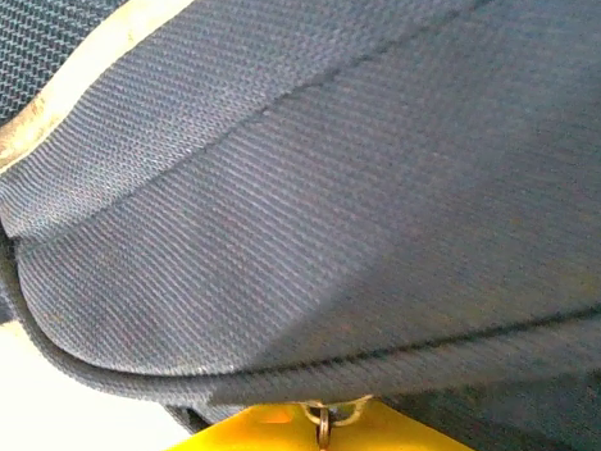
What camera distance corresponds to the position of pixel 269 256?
0.075 metres

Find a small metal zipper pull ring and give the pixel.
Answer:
(323,411)

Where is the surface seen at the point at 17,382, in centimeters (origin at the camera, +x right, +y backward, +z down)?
(-15.0, -27.0, 8.3)

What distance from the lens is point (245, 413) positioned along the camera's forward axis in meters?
0.082

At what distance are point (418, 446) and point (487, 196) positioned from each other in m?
0.036

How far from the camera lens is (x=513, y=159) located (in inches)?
2.46

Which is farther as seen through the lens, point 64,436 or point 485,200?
point 64,436

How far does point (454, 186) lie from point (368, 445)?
0.038 metres

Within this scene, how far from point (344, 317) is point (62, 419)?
0.243 m

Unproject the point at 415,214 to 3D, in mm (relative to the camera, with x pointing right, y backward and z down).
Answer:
(15, -66, -1)

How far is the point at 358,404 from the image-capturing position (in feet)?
0.272

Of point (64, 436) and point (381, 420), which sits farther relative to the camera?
point (64, 436)

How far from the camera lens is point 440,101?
6.6 centimetres

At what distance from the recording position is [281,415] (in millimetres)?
80

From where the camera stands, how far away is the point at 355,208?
69mm

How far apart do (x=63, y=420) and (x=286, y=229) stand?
0.788 feet

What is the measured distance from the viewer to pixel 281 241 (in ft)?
0.242

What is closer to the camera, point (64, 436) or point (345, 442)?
point (345, 442)
